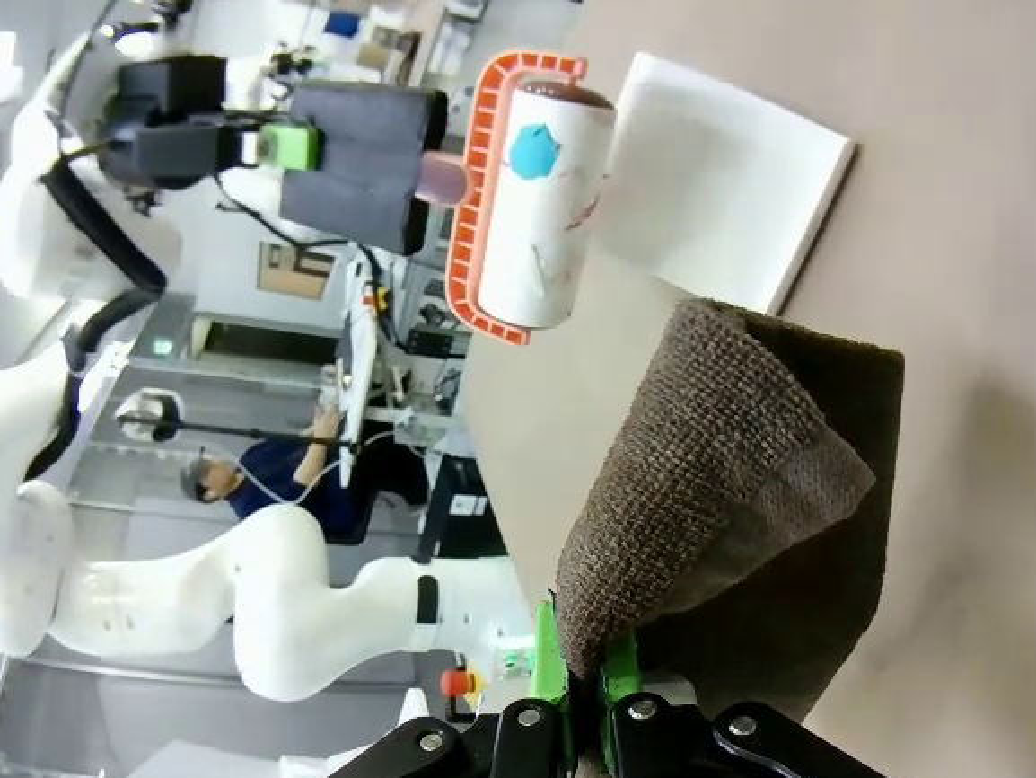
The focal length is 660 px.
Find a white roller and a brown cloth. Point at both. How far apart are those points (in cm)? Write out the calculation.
White roller: at (557, 139), depth ≈ 24.5 cm
Brown cloth: at (733, 484), depth ≈ 11.4 cm
Offset in the image plane ≈ 13.3 cm
Depth offset = 24.5 − 11.4 = 13.1 cm
Total distance = √(offset in the image plane² + depth offset²) = √(13.3² + 13.1²) = 18.7 cm
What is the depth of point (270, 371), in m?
5.293
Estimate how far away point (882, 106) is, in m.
0.255
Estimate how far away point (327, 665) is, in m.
0.609
